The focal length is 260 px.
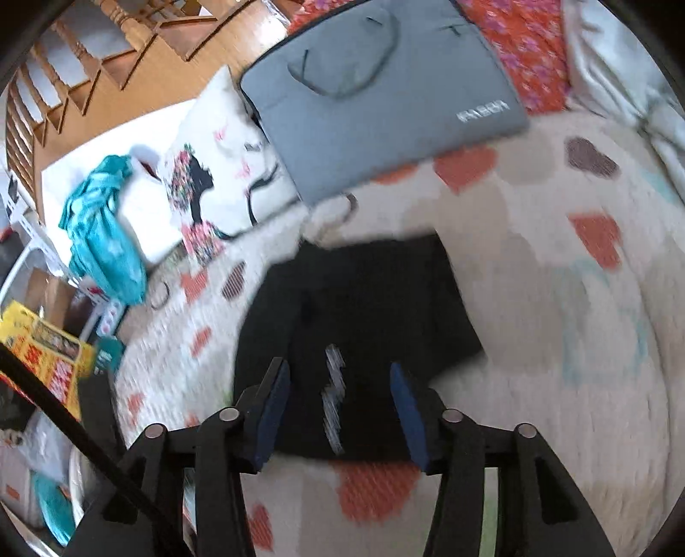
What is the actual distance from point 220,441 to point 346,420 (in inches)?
3.63

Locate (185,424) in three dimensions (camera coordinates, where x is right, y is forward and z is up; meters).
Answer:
(-0.219, 0.297, -0.186)

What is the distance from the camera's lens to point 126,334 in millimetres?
539

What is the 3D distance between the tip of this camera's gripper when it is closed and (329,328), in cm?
5.5

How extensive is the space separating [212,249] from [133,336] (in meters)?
0.317

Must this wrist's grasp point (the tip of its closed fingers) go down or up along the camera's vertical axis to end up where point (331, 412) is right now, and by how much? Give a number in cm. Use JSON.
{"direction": "down", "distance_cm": 3.5}

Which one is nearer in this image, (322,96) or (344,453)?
(344,453)

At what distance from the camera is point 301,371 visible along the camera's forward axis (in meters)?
0.175

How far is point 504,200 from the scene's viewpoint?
204mm

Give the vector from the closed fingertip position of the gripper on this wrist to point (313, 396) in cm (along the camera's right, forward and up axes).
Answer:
(-1.7, 3.1, -2.9)

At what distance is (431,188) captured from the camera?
270 mm

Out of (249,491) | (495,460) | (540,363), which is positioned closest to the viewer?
(495,460)

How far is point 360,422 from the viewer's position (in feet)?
0.448

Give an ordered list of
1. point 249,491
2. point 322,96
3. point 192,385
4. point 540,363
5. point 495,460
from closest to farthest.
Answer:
1. point 495,460
2. point 540,363
3. point 249,491
4. point 322,96
5. point 192,385

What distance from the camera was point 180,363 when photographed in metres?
0.403

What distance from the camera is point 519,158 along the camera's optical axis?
0.704 ft

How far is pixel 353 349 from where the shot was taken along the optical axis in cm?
16.3

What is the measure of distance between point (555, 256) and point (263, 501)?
0.313 metres

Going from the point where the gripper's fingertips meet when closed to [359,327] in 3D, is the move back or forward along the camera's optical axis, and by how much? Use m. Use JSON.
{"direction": "forward", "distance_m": 0.039}

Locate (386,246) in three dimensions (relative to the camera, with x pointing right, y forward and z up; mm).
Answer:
(35, 190, 35)

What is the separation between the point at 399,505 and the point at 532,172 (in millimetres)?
316

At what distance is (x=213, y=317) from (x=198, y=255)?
19.6cm

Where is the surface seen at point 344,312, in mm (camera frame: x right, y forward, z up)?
(4, 181, -13)

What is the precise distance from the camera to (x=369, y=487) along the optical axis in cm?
13.9

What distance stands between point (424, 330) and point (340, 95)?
1.113ft

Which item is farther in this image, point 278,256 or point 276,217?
point 276,217
